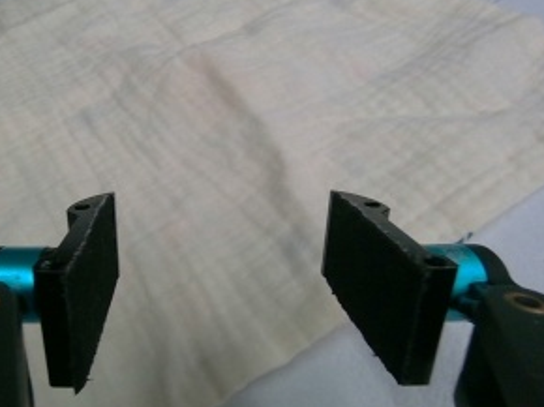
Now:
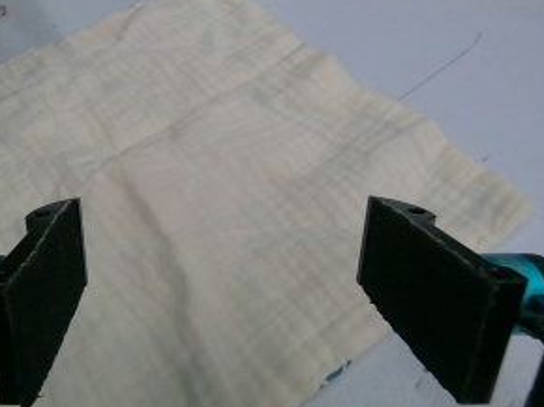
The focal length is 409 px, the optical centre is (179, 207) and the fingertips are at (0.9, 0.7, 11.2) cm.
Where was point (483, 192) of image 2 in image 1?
out of view
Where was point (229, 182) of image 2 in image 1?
[315, 73]
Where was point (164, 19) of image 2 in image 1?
out of view
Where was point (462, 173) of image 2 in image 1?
out of view
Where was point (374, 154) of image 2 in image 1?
[474, 45]
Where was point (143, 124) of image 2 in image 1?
[214, 25]
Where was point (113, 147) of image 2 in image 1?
[183, 44]
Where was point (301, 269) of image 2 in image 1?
[405, 148]
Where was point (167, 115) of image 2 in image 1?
[239, 18]
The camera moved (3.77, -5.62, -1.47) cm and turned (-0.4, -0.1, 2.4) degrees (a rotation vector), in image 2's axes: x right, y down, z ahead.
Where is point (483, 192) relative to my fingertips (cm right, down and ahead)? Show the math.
In image 1: out of view, so can't triangulate
Estimated depth ~ 18.8 cm
Right of the camera = (x - centre x) * depth / focal length = (483 - 179) * 18.8 / 409 = 14.0 cm
Down from the camera = (y - centre y) * depth / focal length = (192 - 207) * 18.8 / 409 = -0.7 cm
Offset = (right, down, depth) - fingertips = (14.0, -0.7, 18.8) - (0.9, 0.7, 11.2) = (13.1, -1.4, 7.6) cm
Would closing now pinch that exact spot? no
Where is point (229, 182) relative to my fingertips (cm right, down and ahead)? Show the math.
In image 1: (315, 73)
Lens distortion: small
Corrected for the turn = (315, 73) rotated by (0.4, 0.1, -2.4) degrees = (310, 64)
Parallax in y = 64 - 182 = -118 px
Pixels from centre = 64 - 207 = -143 px
Depth = (focal length * move down - pixels from centre * move ahead) / parallax = (409 * (-5.62) - (-143) * (-1.47)) / (-118) = (-2298.58 - 210.21) / (-118) = -2508.79 / (-118) = 21.3 cm
Right of the camera = (x - centre x) * depth / focal length = (229 - 179) * 21.3 / 409 = 2.6 cm
Down from the camera = (y - centre y) * depth / focal length = (182 - 207) * 21.3 / 409 = -1.3 cm
Offset = (right, down, depth) - fingertips = (2.6, -1.3, 21.3) - (0.9, 0.7, 11.2) = (1.7, -2.0, 10.1) cm
Would closing now pinch that exact spot? no
